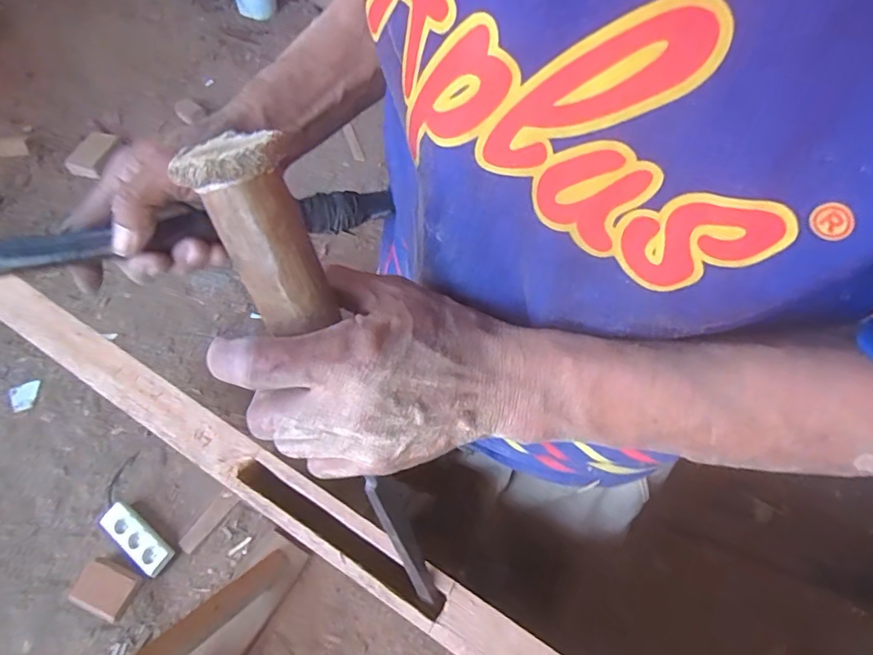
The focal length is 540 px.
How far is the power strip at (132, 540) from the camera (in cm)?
118.0
